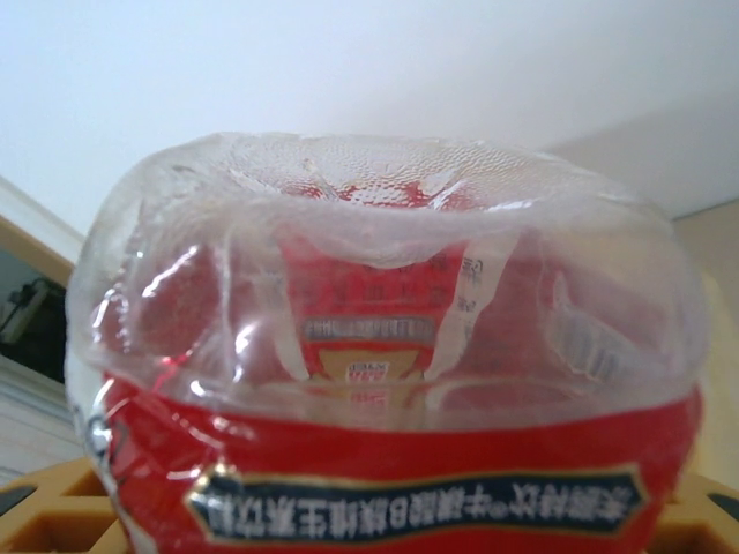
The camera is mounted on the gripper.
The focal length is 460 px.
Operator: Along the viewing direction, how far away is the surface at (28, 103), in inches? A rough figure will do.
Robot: 20
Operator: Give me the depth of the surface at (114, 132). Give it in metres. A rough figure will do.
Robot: 0.53
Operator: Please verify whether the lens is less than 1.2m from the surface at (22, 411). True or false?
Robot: True
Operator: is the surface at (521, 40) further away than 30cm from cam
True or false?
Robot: True
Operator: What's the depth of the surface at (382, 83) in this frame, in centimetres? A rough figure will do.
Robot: 48
